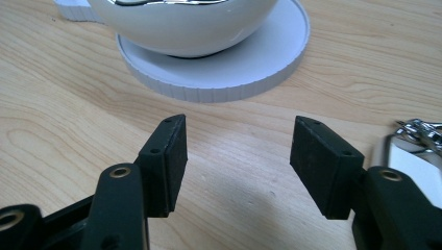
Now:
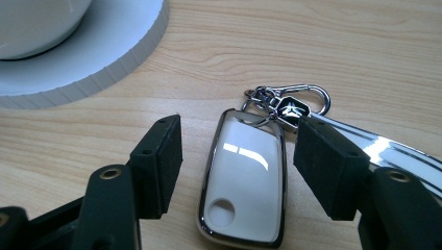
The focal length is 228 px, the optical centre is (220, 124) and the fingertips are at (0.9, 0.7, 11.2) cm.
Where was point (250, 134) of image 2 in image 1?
[413, 162]
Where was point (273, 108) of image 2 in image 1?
[435, 142]
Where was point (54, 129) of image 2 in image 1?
[214, 123]
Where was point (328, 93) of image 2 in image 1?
out of view
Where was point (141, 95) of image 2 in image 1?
[289, 106]
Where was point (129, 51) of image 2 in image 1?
[287, 66]
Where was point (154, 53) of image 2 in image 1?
[297, 72]
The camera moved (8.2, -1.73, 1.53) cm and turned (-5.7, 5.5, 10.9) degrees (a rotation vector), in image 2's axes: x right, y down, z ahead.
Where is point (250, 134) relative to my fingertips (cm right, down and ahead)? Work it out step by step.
Same point in image 1: (413, 162)
Lens distortion: small
Corrected for the turn = (413, 162) rotated by (5.7, -5.5, -10.9) degrees = (379, 105)
Parallax in x = 379 - 250 = 129 px
Pixels from centre = 379 - 220 = 159 px
Depth = (focal length * move right - pixels from centre * move ahead) / parallax = (228 * 8.2 - 159 * 1.53) / 129 = (1869.6 - 243.27) / 129 = 1626.33 / 129 = 12.6 cm
Right of the camera = (x - centre x) * depth / focal length = (250 - 220) * 12.6 / 228 = 1.7 cm
Down from the camera = (y - centre y) * depth / focal length = (134 - 124) * 12.6 / 228 = 0.6 cm
Offset = (right, down, depth) - fingertips = (1.7, 0.6, 12.6) - (0.9, 0.7, 11.2) = (0.8, -0.1, 1.4) cm
Would closing now pinch that exact spot? maybe
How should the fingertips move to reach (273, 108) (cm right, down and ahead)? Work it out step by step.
Same point in image 1: (435, 142)
Lens distortion: small
Corrected for the turn = (435, 142) rotated by (5.7, -5.5, -10.9) degrees = (396, 83)
Parallax in x = 396 - 273 = 123 px
Pixels from centre = 396 - 220 = 176 px
Depth = (focal length * move right - pixels from centre * move ahead) / parallax = (228 * 8.2 - 176 * 1.53) / 123 = (1869.6 - 269.28) / 123 = 1600.32 / 123 = 13.0 cm
Right of the camera = (x - centre x) * depth / focal length = (273 - 220) * 13.0 / 228 = 3.0 cm
Down from the camera = (y - centre y) * depth / focal length = (108 - 124) * 13.0 / 228 = -0.9 cm
Offset = (right, down, depth) - fingertips = (3.0, -0.9, 13.0) - (0.9, 0.7, 11.2) = (2.1, -1.6, 1.8) cm
Would closing now pinch that exact spot? no
